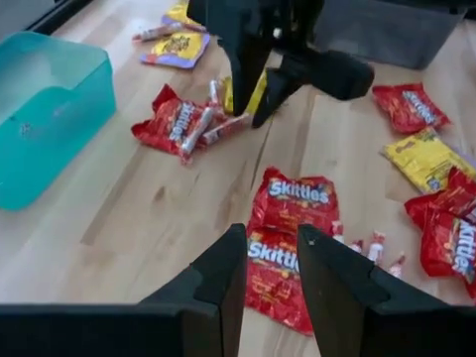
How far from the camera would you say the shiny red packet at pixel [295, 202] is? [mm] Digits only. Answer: 296
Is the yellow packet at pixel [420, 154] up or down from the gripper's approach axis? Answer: down
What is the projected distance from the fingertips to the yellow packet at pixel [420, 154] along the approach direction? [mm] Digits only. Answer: 227
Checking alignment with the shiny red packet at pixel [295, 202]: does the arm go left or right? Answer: right
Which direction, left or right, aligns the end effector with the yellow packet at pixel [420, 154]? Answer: right
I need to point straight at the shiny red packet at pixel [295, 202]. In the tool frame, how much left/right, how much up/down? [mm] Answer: 36 right, 64 down
